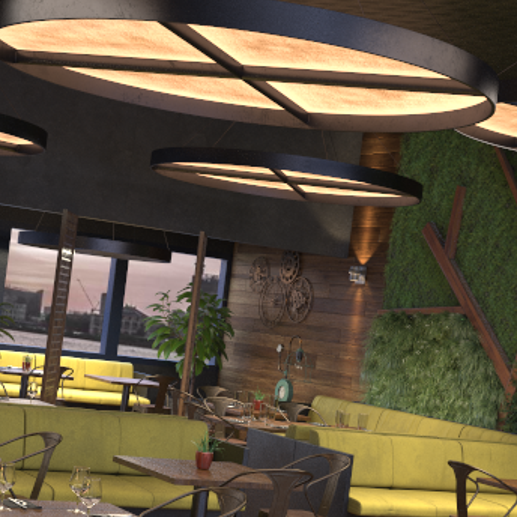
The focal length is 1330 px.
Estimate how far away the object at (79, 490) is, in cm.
610.9
